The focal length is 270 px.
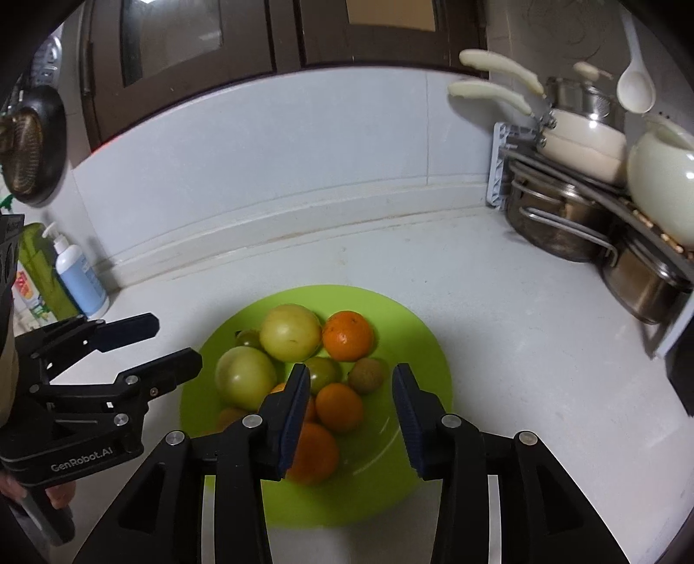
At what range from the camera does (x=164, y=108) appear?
264 mm

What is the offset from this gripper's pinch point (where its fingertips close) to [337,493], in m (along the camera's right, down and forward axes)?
(-0.009, 0.083, 0.003)

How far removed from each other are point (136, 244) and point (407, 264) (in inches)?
17.02

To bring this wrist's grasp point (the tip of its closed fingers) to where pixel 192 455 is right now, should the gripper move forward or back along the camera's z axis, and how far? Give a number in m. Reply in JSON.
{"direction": "back", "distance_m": 0.068}

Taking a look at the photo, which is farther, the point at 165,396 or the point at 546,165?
the point at 546,165

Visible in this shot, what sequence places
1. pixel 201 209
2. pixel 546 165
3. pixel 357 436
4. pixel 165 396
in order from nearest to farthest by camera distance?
1. pixel 357 436
2. pixel 165 396
3. pixel 546 165
4. pixel 201 209

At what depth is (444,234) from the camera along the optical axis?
1.214 ft

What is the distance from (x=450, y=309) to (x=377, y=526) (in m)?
0.207

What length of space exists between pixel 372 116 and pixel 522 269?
0.295 m

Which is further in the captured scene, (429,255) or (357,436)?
(429,255)

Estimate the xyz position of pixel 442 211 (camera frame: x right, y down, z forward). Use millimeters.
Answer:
(158, -151, 428)

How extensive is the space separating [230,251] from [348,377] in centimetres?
29.6

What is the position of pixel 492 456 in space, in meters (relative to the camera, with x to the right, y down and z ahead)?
(0.044, 0.049, 0.064)

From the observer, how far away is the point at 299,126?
30.5 centimetres

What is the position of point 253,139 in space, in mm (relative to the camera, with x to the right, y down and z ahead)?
(-134, -218, 300)

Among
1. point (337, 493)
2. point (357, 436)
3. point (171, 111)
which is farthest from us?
point (171, 111)

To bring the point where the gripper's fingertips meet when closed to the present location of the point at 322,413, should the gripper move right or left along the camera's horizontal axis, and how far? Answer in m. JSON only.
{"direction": "left", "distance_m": 0.020}

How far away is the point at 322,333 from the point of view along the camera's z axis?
21.1 centimetres

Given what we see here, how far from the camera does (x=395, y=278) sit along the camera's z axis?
30.2cm

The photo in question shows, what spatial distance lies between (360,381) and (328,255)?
8.08 inches

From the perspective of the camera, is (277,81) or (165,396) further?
(277,81)

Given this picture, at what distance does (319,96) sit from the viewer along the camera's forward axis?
28.3 centimetres

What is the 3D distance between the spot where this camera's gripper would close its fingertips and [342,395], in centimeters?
4.6

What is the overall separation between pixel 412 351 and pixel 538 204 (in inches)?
11.32

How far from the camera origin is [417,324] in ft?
0.724

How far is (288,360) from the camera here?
0.203 meters

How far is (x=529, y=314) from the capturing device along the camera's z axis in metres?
0.241
